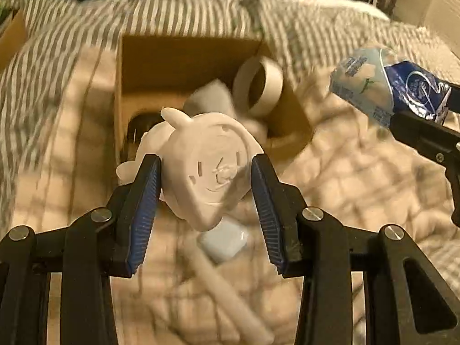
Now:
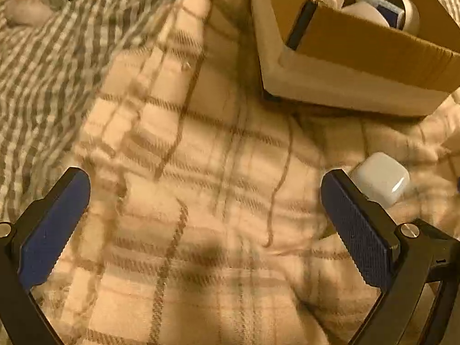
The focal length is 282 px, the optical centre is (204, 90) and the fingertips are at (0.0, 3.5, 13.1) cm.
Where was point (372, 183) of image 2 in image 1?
[212, 245]
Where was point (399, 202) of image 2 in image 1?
[237, 254]
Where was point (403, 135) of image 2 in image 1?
[243, 201]
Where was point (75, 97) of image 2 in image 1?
[2, 198]
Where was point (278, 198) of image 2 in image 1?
[146, 260]
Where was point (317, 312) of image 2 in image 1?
[180, 334]
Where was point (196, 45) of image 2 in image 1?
[69, 163]
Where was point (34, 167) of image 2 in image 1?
out of view
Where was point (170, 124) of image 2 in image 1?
[61, 223]
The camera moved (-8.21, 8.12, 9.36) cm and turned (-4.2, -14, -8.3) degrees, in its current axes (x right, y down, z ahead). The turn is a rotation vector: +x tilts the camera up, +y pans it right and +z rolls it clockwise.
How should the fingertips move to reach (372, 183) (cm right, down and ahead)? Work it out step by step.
In image 1: (212, 245)
Lens distortion: too large to triangulate
Depth ≈ 19.2 cm
Right of the camera ≈ 13.7 cm
Down from the camera ≈ 7.5 cm
From the fingertips = (right, down, depth) - fingertips = (13.7, 7.5, 19.2) - (0.0, 3.5, 13.1) = (13.7, 4.0, 6.1) cm
Is that point where the fingertips would close? no
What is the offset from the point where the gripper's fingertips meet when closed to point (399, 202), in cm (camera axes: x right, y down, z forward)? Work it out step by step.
In image 1: (237, 254)
Lens distortion: too large to triangulate
Depth ≈ 18.0 cm
Right of the camera ≈ 16.2 cm
Down from the camera ≈ 9.3 cm
From the fingertips = (right, down, depth) - fingertips = (16.2, 9.3, 18.0) - (0.0, 3.5, 13.1) = (16.2, 5.8, 4.9) cm
Is that point where the fingertips would close? no
